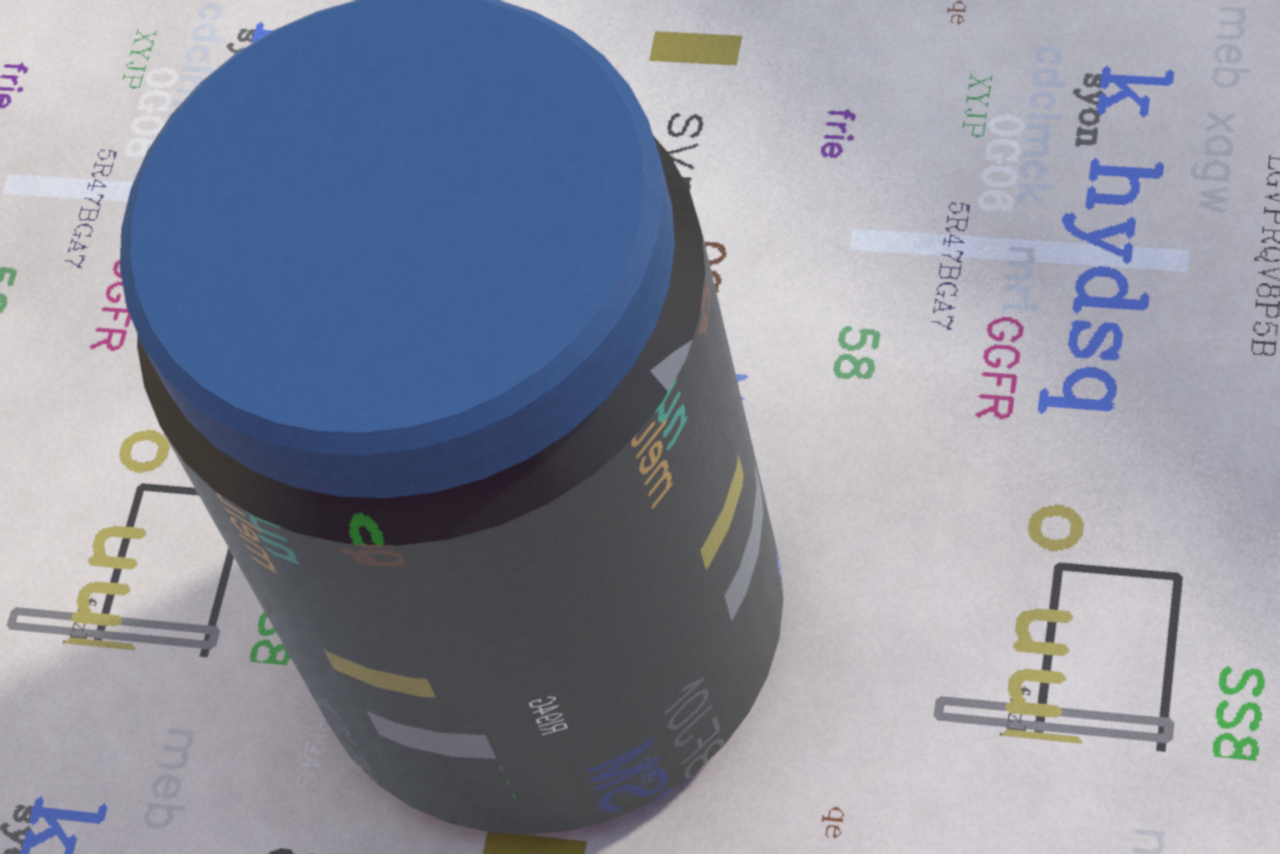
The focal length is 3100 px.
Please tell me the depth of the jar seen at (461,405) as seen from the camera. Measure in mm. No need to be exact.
374
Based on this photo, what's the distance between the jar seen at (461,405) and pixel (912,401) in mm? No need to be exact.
147
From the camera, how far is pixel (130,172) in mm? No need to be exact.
552
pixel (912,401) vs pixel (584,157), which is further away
pixel (912,401)
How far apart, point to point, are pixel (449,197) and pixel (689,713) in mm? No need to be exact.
102
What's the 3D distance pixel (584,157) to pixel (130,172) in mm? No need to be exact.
183
